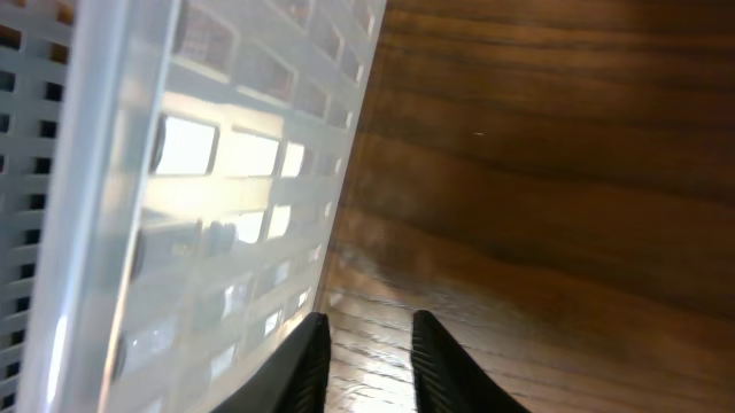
Depth to the point at x=365, y=212, please.
A: 53.0cm B: 25.5cm C: 12.3cm
=> C
Depth to the point at x=637, y=123, please.
A: 39.4cm B: 9.9cm C: 19.8cm D: 78.4cm
=> B
Depth to the point at x=557, y=386, please.
A: 6.6cm B: 4.1cm C: 10.8cm
=> C
Depth to the point at x=350, y=341, please.
A: 1.2cm B: 5.8cm C: 2.7cm D: 12.6cm
=> D
Depth to the point at x=397, y=201, please.
A: 11.9cm B: 6.3cm C: 22.8cm D: 3.3cm
=> A
